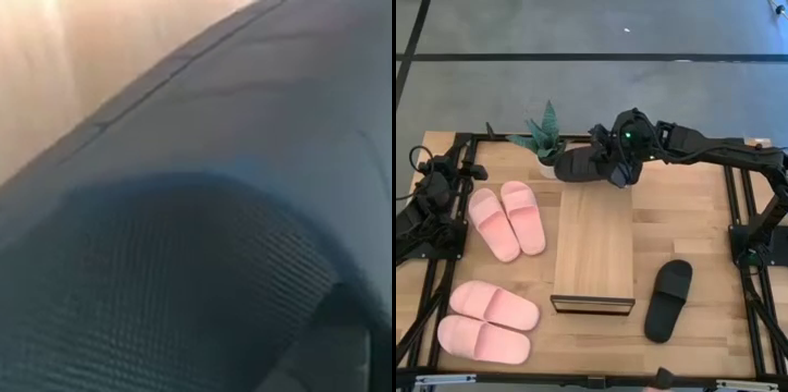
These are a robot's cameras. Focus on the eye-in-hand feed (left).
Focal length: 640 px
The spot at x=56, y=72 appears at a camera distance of 316 mm.
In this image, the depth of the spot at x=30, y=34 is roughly 305 mm.
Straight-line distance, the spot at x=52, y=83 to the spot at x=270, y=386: 271 mm.
